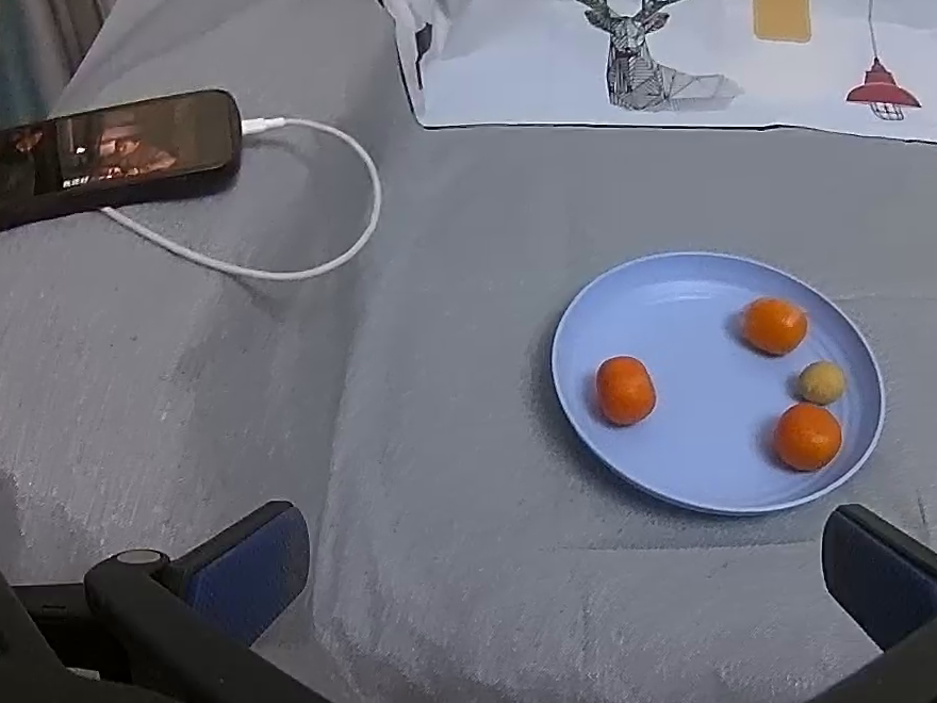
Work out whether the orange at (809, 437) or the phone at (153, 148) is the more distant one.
the orange
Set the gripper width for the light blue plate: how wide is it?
197mm
